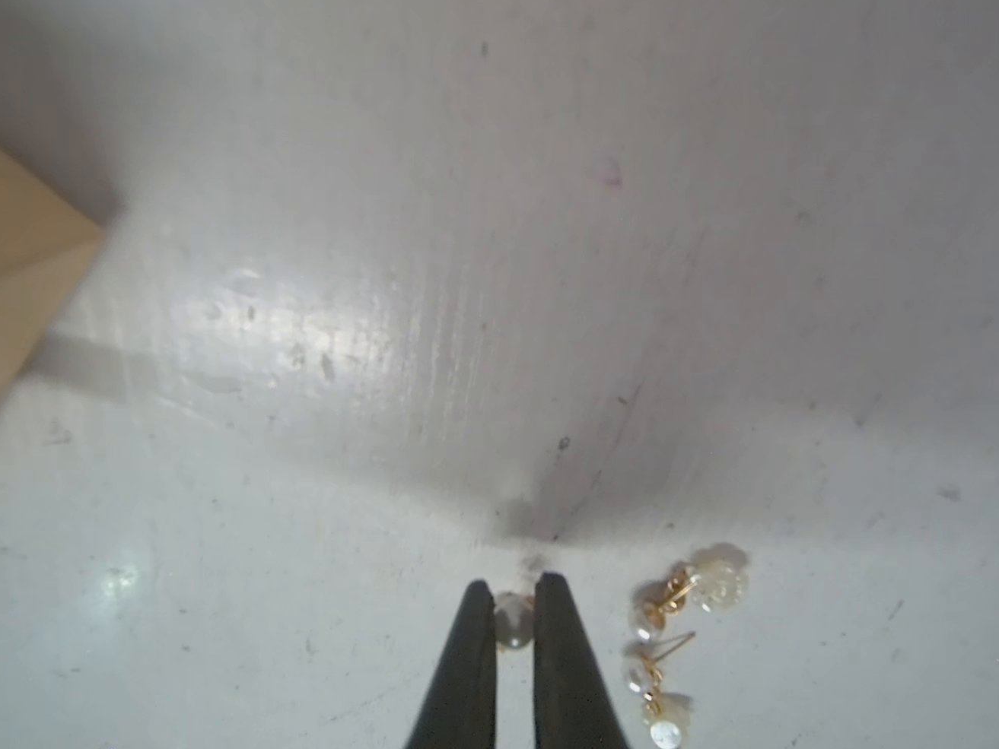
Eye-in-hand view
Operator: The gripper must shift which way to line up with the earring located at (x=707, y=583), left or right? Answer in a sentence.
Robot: The answer is right.
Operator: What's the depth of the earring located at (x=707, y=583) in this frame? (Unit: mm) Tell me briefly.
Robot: Maybe 107 millimetres.
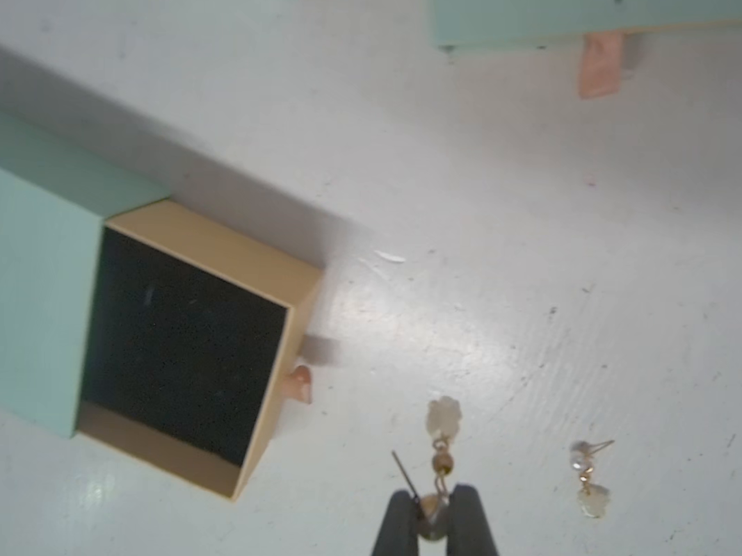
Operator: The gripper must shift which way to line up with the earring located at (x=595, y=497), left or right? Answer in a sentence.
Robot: The answer is right.
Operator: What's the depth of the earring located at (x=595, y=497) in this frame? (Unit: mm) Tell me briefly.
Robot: Maybe 193 millimetres.
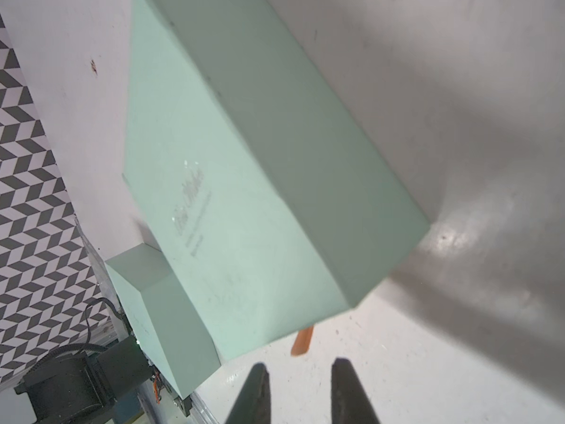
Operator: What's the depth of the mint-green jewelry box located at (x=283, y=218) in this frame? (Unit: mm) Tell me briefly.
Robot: Maybe 73 millimetres.
